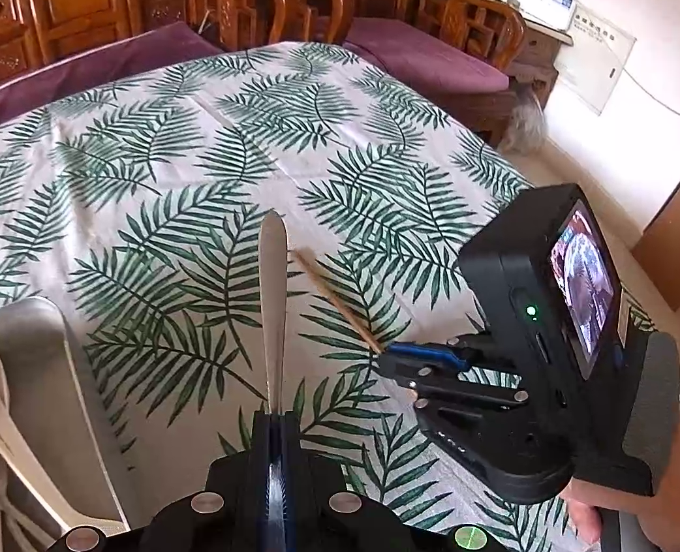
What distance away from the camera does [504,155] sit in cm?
151.9

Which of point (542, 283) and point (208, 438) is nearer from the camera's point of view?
point (542, 283)

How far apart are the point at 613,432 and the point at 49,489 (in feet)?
0.856

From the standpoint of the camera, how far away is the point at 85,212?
30.3cm

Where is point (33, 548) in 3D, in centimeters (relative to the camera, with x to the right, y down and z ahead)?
(-16.3, 14.7, 13.2)

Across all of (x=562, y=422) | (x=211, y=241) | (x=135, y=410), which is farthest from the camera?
(x=211, y=241)

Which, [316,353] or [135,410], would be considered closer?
[135,410]

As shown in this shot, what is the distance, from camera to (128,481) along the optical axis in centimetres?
17.7

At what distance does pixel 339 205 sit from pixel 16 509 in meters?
0.340

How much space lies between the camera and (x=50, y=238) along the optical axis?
0.278 metres

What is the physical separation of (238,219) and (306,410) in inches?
6.67

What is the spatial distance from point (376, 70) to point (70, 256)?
538 millimetres

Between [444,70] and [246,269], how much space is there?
0.916m

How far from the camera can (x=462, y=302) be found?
1.033 ft

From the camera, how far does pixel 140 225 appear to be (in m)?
0.303

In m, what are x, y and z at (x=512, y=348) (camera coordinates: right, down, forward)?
(0.061, 0.023, 0.131)

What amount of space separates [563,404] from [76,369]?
22.3cm

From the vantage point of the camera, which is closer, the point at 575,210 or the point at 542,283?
the point at 542,283

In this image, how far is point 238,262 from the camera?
296mm

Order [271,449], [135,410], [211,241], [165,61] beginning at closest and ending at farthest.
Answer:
[271,449]
[135,410]
[211,241]
[165,61]

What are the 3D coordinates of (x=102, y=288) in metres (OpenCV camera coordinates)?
(-0.173, 0.005, 0.258)

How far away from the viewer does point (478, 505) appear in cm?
21.5

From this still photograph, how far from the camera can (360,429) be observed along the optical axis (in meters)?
0.234
